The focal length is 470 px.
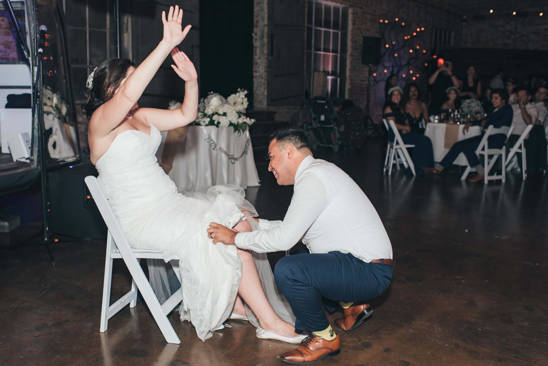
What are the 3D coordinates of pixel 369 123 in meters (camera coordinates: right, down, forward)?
(2.61, -1.62, 12.65)

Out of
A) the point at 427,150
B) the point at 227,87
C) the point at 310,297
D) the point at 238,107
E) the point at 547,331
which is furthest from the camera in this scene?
the point at 227,87

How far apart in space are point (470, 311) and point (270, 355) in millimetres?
1205

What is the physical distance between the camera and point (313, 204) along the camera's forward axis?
1.96 metres

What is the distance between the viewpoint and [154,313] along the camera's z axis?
7.19 ft

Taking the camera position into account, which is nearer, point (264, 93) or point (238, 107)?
point (238, 107)

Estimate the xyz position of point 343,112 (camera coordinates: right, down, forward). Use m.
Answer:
(1.39, -1.41, 9.27)

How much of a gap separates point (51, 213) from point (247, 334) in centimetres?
230

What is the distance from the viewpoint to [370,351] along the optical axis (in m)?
2.16

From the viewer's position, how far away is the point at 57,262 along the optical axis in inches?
127

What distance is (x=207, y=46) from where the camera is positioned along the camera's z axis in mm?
8180

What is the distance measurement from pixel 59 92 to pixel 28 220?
4.09 ft

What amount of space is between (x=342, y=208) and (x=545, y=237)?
9.32ft

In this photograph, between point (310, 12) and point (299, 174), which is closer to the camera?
point (299, 174)

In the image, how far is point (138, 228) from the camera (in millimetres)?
2131

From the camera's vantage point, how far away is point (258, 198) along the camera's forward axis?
517 centimetres

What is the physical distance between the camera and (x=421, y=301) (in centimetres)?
271

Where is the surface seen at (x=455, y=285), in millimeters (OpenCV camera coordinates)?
(1150, 651, 2951)

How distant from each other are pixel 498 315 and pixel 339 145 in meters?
7.89

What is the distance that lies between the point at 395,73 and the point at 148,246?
39.9 ft

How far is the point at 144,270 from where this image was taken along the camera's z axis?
10.4ft

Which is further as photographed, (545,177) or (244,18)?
(244,18)

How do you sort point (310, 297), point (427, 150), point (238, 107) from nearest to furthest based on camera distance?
point (310, 297) < point (238, 107) < point (427, 150)
